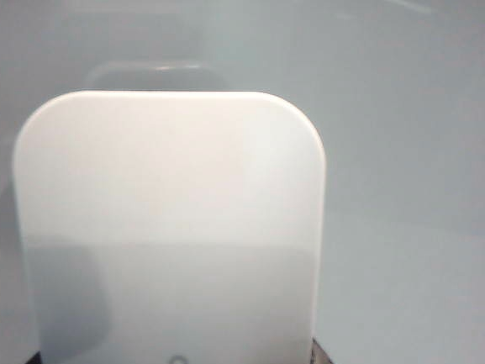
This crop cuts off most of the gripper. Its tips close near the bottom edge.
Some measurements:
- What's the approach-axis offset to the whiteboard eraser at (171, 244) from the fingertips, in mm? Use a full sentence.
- In the pointing direction, the distance still to close between the jaws and the whiteboard eraser at (171, 244) is 7 mm.
